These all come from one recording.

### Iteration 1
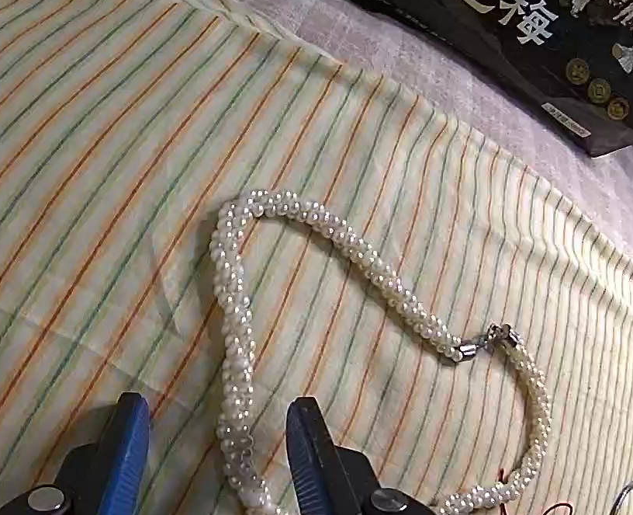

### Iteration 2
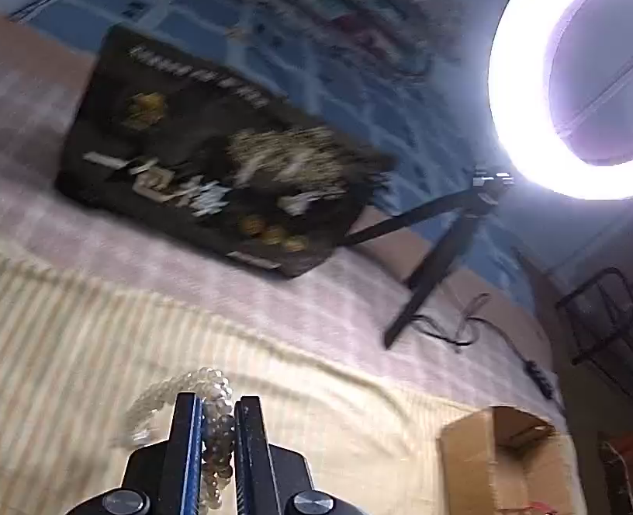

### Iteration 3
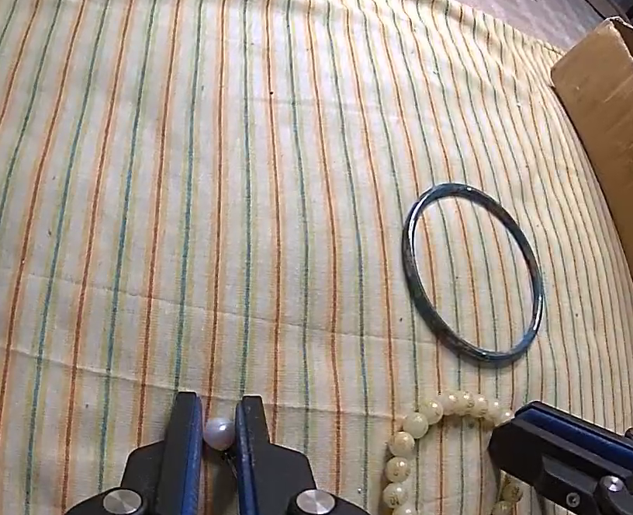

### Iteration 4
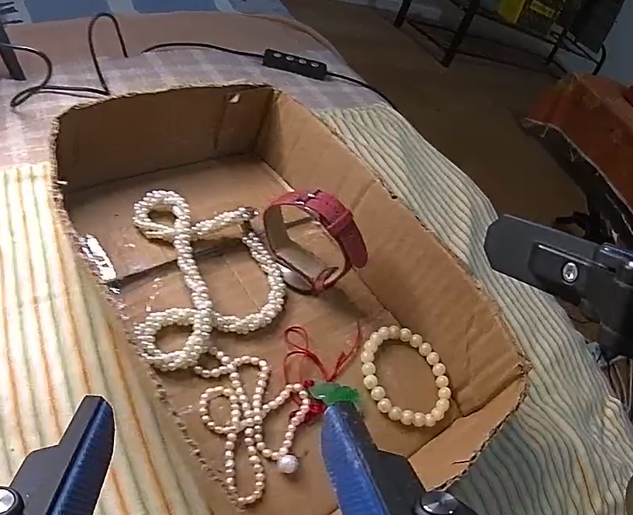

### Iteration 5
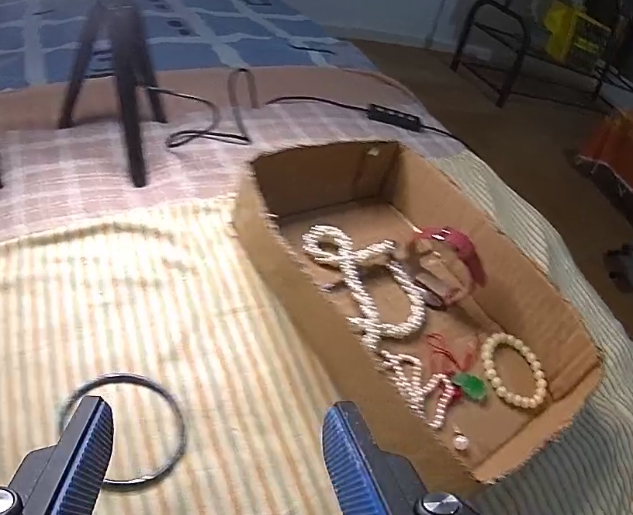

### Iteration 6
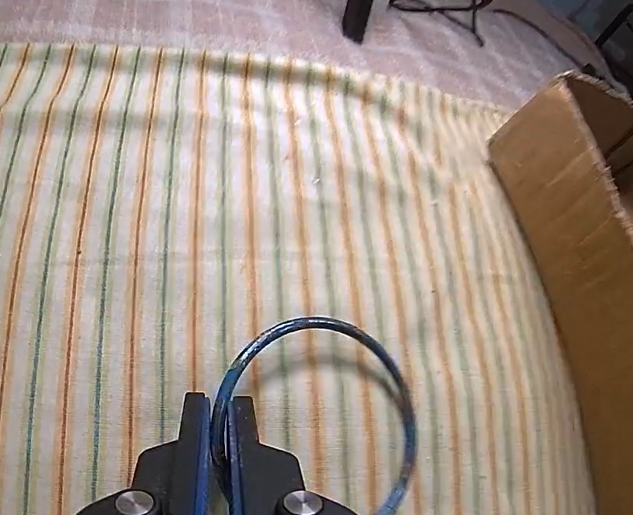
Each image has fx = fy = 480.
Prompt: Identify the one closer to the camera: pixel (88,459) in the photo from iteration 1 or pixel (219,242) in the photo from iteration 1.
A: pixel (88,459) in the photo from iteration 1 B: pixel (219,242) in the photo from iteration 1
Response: A: pixel (88,459) in the photo from iteration 1

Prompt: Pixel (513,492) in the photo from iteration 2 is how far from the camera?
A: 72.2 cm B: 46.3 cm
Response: B: 46.3 cm

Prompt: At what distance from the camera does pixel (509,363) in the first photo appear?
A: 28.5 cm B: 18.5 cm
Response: B: 18.5 cm

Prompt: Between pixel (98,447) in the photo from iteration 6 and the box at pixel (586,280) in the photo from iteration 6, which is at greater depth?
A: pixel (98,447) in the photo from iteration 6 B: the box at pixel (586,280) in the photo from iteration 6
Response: B: the box at pixel (586,280) in the photo from iteration 6

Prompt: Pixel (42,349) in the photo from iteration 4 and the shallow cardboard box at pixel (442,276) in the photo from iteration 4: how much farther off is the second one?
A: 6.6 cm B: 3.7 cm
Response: A: 6.6 cm

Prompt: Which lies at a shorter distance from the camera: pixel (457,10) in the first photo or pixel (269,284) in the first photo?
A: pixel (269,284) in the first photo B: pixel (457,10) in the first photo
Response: A: pixel (269,284) in the first photo

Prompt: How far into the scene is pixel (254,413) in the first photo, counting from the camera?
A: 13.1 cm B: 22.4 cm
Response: A: 13.1 cm

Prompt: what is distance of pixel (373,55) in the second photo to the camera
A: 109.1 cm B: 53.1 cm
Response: A: 109.1 cm

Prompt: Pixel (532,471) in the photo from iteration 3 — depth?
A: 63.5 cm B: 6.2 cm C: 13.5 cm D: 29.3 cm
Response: C: 13.5 cm

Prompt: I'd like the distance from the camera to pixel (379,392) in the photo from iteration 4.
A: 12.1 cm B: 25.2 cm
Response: B: 25.2 cm

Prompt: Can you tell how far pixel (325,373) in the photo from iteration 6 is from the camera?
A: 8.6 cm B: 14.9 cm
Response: B: 14.9 cm

